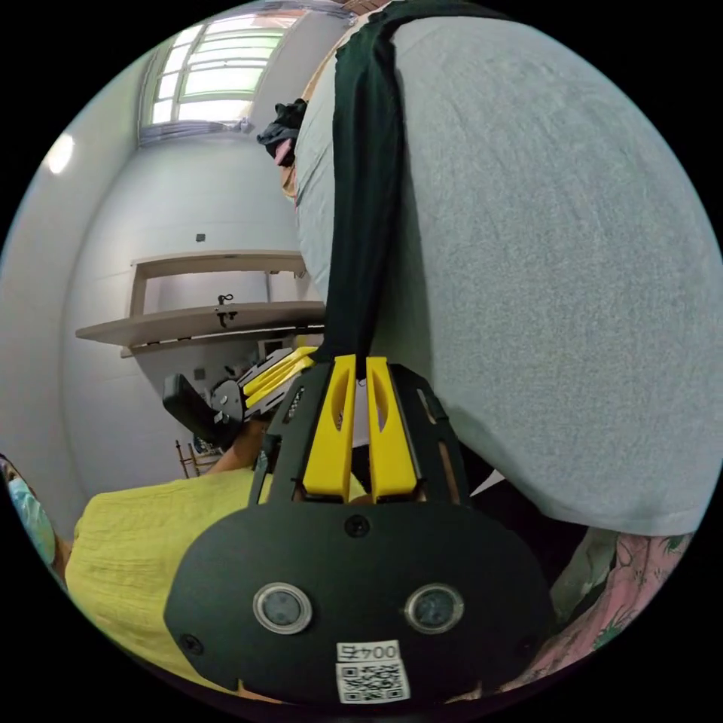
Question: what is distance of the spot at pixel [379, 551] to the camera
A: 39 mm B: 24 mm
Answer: A: 39 mm

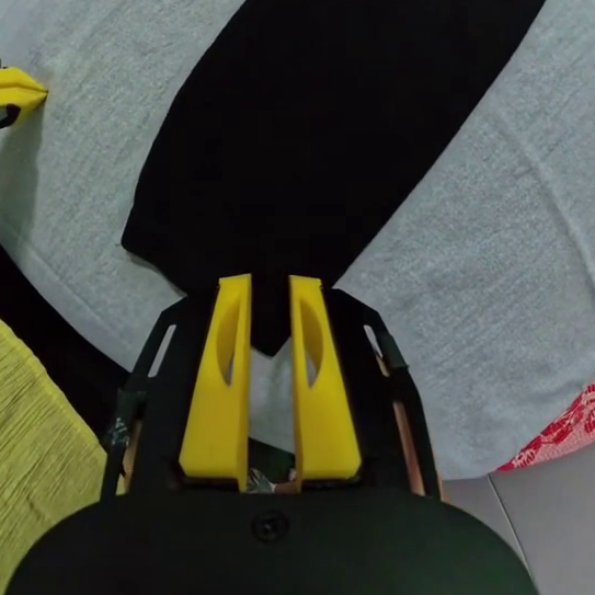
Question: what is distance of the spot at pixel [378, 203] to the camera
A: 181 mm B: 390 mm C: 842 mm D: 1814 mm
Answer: A: 181 mm

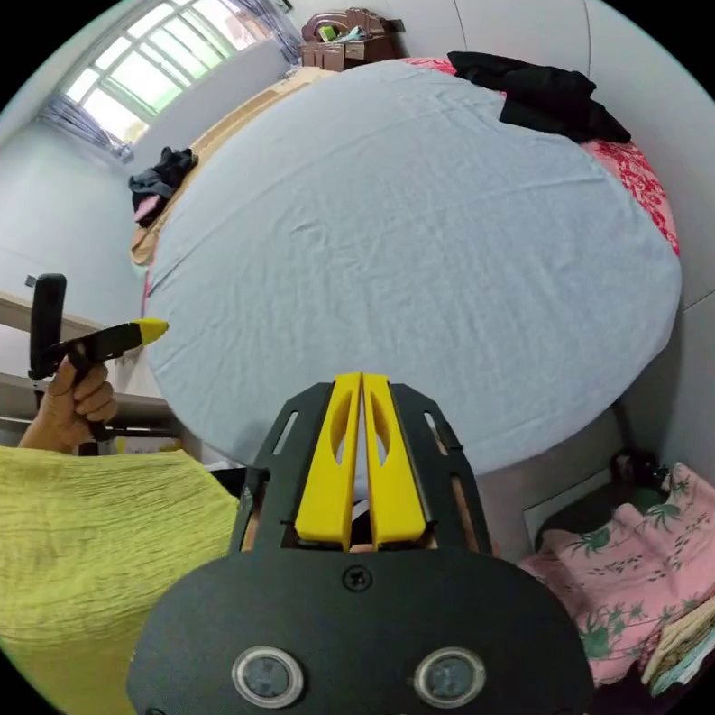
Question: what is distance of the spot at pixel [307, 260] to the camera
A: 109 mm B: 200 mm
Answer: B: 200 mm

